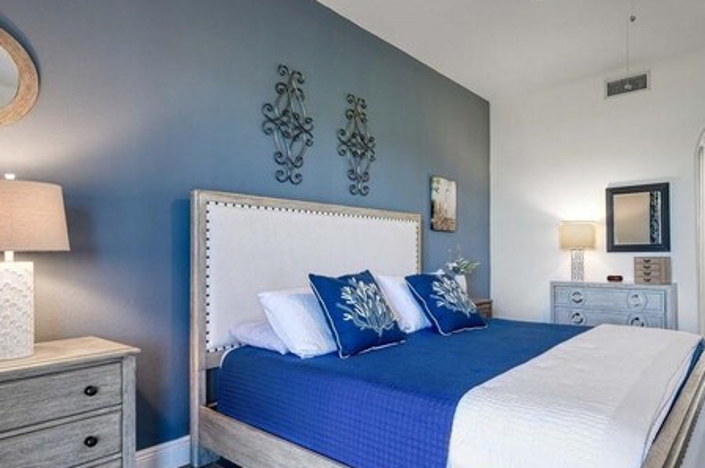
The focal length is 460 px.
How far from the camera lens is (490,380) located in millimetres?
1701

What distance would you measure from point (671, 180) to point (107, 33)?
177 inches

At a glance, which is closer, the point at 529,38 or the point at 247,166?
the point at 247,166

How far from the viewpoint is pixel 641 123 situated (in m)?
4.24

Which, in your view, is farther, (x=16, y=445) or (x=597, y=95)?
(x=597, y=95)

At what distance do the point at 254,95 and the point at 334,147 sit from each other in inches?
28.7

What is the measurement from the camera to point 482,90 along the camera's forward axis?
5.05m

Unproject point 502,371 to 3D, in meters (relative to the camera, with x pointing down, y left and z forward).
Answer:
(0.57, -0.63, 1.86)

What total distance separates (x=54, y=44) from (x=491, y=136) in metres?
4.35

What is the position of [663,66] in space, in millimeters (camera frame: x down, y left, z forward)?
(-1564, -2916, 4097)

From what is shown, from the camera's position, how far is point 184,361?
259 cm

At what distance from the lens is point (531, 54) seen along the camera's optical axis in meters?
4.08

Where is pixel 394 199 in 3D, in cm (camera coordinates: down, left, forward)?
(-30, -38, 403)

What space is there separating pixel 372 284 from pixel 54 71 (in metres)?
1.84

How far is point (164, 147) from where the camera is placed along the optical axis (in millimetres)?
2561

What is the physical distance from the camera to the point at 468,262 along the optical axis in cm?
455

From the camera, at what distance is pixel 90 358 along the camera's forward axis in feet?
5.86

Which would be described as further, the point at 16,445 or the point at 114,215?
the point at 114,215

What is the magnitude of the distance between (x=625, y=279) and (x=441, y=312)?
8.26 ft

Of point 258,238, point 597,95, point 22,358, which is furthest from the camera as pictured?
point 597,95

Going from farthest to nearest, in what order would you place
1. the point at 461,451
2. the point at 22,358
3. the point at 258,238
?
the point at 258,238, the point at 22,358, the point at 461,451

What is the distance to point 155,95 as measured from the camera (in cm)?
253

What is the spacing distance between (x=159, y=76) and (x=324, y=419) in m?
1.95
